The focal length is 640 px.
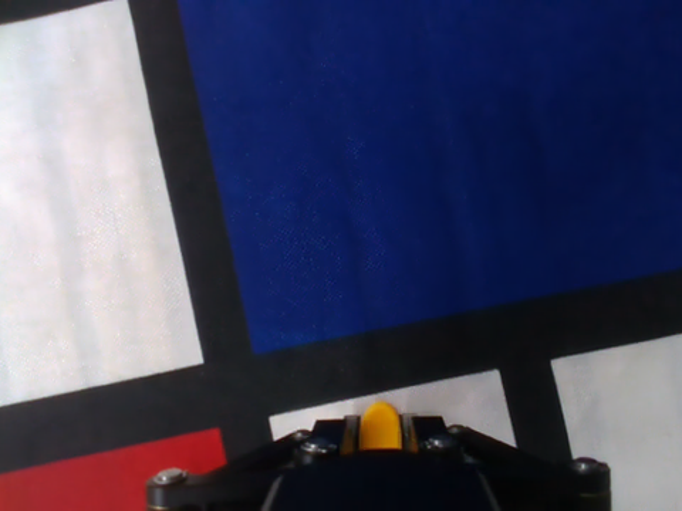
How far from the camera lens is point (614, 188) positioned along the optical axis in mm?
259

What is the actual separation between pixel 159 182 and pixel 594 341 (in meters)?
0.194

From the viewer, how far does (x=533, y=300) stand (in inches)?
10.33

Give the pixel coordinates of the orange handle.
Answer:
(382, 423)

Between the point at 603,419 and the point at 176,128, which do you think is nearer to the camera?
the point at 603,419

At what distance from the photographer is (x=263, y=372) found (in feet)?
0.898

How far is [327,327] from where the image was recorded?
271 mm

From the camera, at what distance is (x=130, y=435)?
279 mm

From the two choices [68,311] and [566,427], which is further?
[68,311]

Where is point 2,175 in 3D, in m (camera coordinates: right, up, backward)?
(-0.144, 0.034, -0.287)

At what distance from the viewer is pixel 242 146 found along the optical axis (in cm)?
27.6

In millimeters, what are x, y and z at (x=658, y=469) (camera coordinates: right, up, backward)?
(130, -88, -256)

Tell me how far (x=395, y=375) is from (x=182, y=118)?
141 millimetres

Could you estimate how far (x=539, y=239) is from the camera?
262 millimetres

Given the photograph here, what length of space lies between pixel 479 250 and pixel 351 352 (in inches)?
2.71

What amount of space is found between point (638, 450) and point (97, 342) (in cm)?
23.0

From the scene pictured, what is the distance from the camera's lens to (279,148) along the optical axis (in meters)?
0.275
